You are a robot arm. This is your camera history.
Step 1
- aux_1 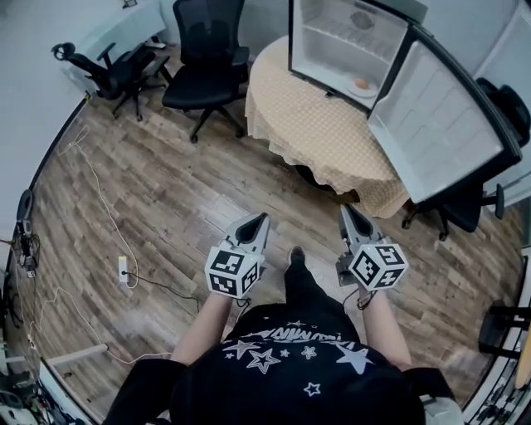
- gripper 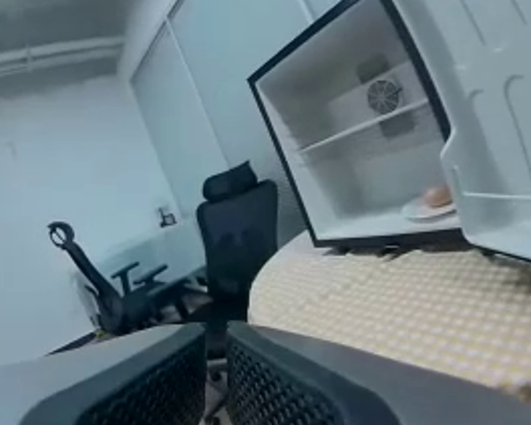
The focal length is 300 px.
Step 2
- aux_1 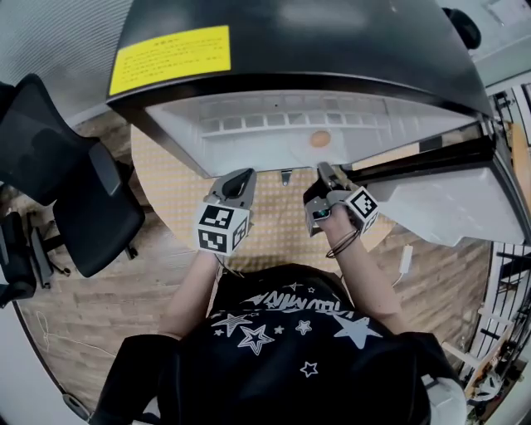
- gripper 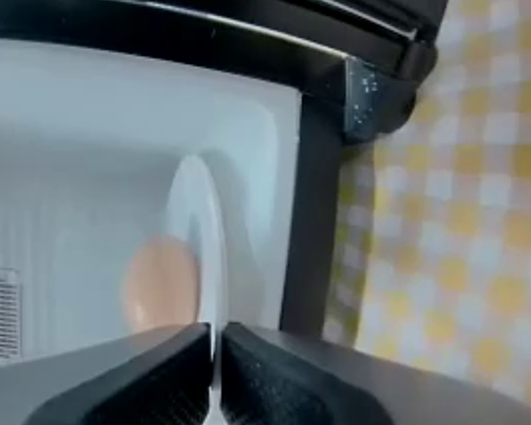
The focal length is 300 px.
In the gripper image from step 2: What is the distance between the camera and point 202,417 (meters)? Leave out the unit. 0.10
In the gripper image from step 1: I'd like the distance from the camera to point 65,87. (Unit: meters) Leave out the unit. 2.56
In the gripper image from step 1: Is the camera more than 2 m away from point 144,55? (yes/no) Yes.
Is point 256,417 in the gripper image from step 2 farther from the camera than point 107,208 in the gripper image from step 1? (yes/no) No.
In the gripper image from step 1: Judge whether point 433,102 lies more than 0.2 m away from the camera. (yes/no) Yes.
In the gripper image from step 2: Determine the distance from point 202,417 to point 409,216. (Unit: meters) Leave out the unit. 0.11
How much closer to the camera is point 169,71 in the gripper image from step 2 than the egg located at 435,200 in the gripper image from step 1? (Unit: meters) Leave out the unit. 0.48
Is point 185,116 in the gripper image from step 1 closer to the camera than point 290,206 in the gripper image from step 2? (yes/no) No.
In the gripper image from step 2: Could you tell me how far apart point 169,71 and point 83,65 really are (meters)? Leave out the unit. 0.03
